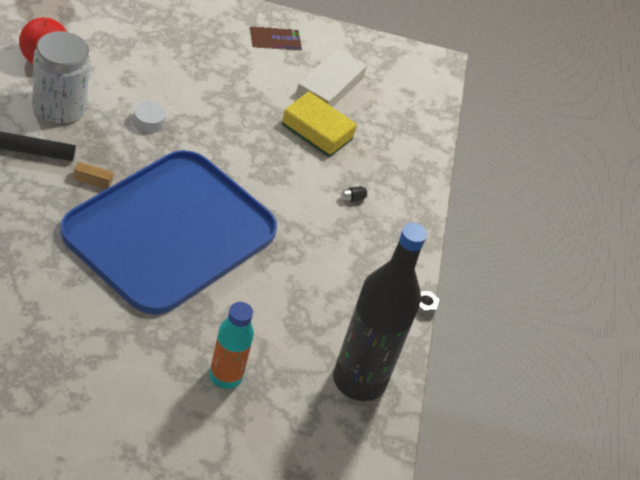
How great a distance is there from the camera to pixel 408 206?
6.486 feet

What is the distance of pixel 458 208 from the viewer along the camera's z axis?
3034 mm

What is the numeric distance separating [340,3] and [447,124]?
4.684ft

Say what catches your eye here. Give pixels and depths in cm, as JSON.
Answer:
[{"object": "bottle", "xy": [381, 321], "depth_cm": 159.1}, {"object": "card", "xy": [275, 38], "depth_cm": 218.0}]

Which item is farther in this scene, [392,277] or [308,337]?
[308,337]

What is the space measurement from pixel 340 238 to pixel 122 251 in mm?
325

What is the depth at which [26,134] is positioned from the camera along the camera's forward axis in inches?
75.62

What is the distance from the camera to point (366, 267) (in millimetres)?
1877

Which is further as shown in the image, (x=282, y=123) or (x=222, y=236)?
(x=282, y=123)

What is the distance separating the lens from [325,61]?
2.123 meters

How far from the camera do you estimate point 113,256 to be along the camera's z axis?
70.63 inches

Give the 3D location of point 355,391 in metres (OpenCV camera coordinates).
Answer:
(0.047, 0.201, 1.703)

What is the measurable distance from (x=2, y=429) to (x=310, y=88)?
781 millimetres

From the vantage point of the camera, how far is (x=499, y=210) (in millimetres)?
3056

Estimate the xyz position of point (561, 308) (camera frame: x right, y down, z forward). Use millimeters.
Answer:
(544, 154, 2886)

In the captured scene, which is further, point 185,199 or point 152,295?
point 185,199

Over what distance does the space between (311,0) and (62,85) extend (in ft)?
5.446

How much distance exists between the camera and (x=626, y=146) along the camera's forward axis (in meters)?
3.304
